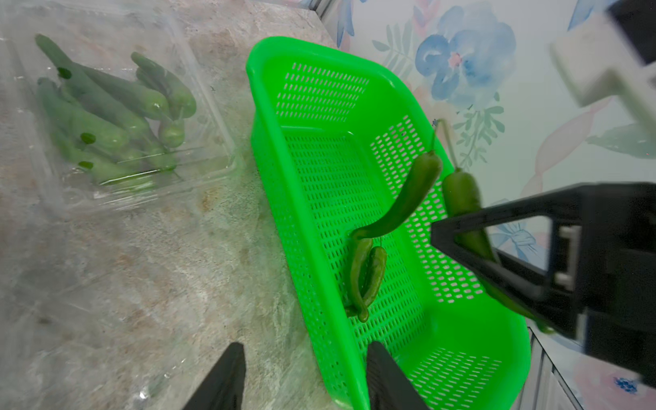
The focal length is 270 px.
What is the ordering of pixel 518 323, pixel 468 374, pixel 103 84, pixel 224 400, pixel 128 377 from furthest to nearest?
pixel 518 323 → pixel 468 374 → pixel 103 84 → pixel 128 377 → pixel 224 400

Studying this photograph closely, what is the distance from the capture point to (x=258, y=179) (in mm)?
301

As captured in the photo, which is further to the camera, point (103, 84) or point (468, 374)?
point (468, 374)

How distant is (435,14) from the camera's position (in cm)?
46.7

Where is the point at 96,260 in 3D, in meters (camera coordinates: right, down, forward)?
(-0.174, 0.039, 0.189)

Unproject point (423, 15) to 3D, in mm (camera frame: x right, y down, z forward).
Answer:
(164, -311, 478)

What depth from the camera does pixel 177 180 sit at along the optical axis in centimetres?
24.6

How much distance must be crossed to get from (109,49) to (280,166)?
22.7 cm

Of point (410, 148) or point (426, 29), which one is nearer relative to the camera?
point (410, 148)

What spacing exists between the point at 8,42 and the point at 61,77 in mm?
67

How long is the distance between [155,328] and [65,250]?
0.276 ft

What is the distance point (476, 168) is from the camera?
0.50m

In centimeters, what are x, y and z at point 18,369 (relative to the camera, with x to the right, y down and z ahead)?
(-18.7, 9.3, 14.8)

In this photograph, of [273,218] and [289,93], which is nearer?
[273,218]

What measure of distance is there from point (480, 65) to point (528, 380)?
0.47 m

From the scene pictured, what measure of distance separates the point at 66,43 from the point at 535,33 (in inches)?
22.43

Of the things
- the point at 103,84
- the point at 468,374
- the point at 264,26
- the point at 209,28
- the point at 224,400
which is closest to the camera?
the point at 224,400

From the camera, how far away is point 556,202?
0.14 m

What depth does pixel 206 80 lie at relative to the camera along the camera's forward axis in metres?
0.31

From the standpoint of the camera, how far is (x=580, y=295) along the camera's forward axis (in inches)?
5.22

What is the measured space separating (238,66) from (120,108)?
0.19m

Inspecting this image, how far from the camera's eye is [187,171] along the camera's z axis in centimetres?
25.5

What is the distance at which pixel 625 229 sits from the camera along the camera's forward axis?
12.2 cm
